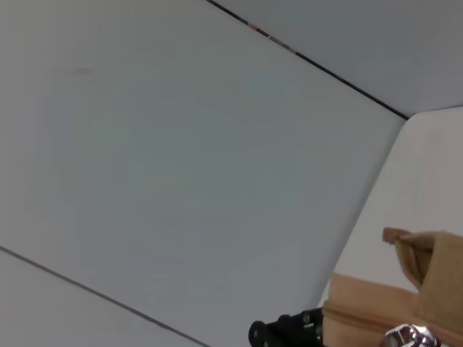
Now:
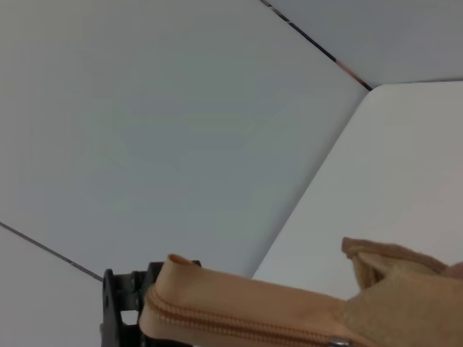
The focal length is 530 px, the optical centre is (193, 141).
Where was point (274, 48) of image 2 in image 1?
[307, 91]
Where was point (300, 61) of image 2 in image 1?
[334, 100]
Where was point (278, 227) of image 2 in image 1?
[334, 262]
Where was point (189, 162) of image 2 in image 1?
[238, 206]
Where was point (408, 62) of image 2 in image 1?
[437, 90]
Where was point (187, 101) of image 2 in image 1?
[230, 150]
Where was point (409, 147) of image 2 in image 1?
[449, 171]
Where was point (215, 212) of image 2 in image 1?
[269, 252]
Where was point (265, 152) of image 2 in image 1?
[311, 190]
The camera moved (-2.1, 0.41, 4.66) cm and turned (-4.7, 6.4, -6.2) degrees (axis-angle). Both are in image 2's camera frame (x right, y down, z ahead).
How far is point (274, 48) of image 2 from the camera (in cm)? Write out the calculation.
Same point in image 1: (307, 91)
Lens distortion: small
Corrected for the turn = (307, 91) rotated by (4.7, -6.4, 6.2) degrees = (254, 57)
Disparity in x = 254 - 274 = -20 px
Pixels from centre = 254 - 193 = 61 px
Depth = (focal length * move right - pixels from centre * move ahead) / disparity = (530 * (-2.1) - 61 * 4.66) / (-20) = (-1113 - 284.26) / (-20) = -1397.26 / (-20) = 69.9 cm
